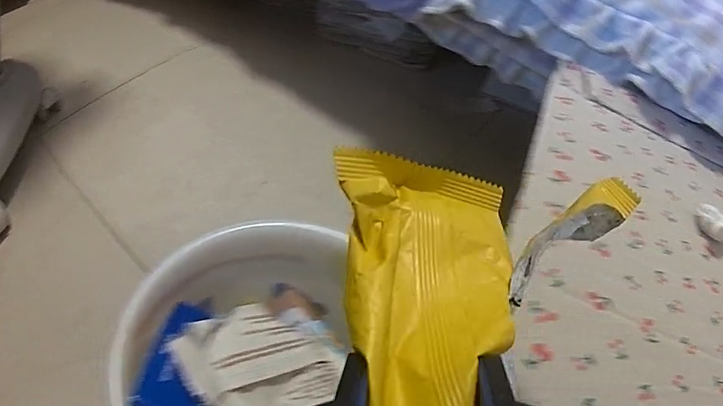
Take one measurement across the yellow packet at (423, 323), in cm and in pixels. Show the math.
Physical size ≈ 4.3 cm
Opposite edges: (349, 329), (510, 317)
Size in pixels = sqrt((510 - 349)^2 + (329 - 317)^2) = 161 px
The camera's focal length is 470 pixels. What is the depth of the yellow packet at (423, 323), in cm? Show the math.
Distance from the camera = focal length * physical size / size in pixels = 470 * 4.3 / 161 = 12.6 cm
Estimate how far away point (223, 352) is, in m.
0.202
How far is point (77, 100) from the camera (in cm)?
68.2
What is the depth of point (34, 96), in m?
0.564
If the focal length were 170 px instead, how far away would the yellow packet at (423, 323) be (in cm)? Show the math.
Distance from the camera = focal length * physical size / size in pixels = 170 * 4.3 / 161 = 4.5 cm
